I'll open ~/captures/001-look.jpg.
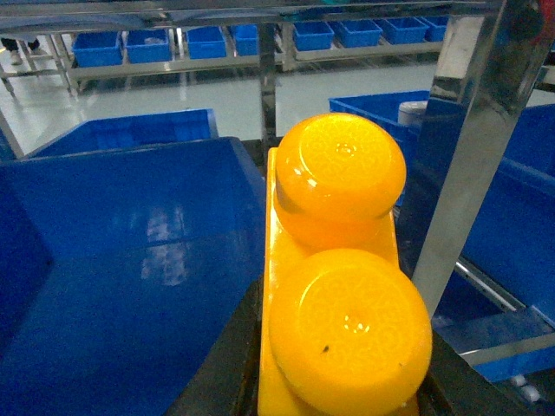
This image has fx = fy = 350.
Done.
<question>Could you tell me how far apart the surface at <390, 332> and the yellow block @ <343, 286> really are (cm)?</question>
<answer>1.1 cm</answer>
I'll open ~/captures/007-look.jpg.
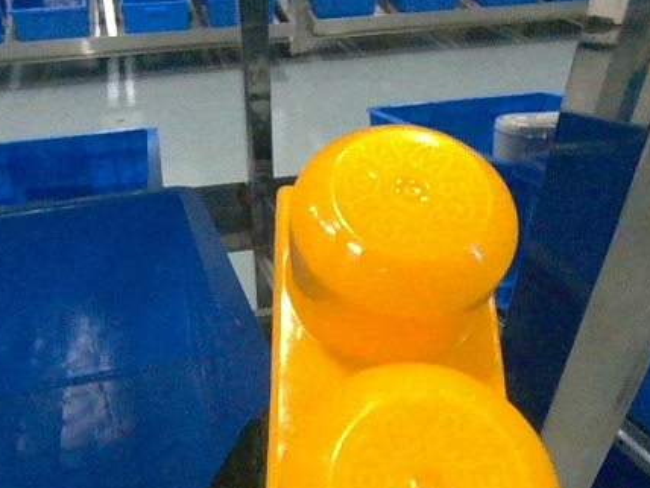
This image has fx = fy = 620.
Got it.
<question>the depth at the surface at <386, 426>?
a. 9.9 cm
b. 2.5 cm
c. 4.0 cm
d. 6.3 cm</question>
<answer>d</answer>
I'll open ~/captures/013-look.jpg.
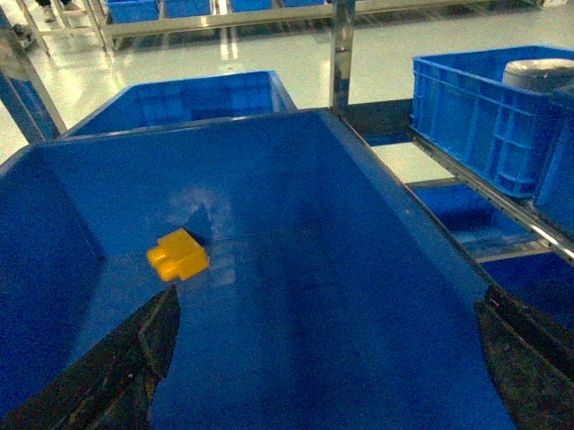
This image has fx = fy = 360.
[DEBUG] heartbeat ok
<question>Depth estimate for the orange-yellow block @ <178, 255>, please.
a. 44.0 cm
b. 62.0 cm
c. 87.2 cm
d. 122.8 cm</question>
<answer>a</answer>
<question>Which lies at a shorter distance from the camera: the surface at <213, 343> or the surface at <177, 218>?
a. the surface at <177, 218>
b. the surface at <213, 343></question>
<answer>b</answer>
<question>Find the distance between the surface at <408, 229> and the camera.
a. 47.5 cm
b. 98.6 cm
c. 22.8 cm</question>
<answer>c</answer>
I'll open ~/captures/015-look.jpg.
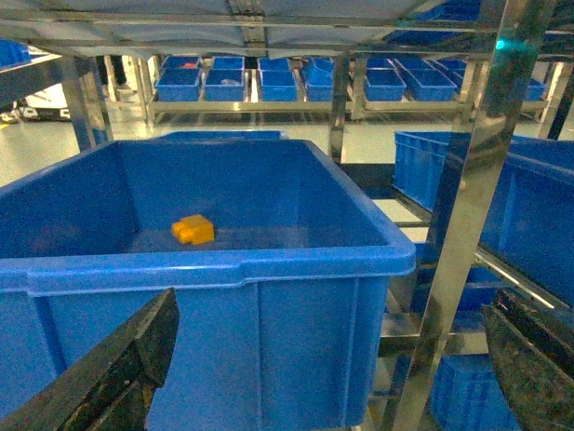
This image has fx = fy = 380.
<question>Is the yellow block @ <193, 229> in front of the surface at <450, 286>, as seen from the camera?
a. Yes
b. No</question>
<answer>b</answer>
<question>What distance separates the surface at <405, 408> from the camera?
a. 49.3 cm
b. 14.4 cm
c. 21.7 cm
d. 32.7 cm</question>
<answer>a</answer>
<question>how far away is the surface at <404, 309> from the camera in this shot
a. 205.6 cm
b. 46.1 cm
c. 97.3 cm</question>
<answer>b</answer>
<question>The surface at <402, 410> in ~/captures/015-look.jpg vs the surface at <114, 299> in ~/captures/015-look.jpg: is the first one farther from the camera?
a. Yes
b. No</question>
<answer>a</answer>
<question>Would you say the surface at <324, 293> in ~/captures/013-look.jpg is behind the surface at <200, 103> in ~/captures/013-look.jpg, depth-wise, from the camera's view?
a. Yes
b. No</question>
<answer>b</answer>
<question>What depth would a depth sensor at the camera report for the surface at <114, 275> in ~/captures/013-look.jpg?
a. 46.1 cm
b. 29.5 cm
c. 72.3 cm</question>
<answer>a</answer>
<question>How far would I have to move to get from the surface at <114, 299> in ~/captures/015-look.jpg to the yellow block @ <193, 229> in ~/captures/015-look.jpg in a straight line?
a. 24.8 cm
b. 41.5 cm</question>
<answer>b</answer>
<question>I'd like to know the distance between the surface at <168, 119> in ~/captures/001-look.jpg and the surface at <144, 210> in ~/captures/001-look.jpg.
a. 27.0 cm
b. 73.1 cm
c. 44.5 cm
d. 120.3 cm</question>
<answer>c</answer>
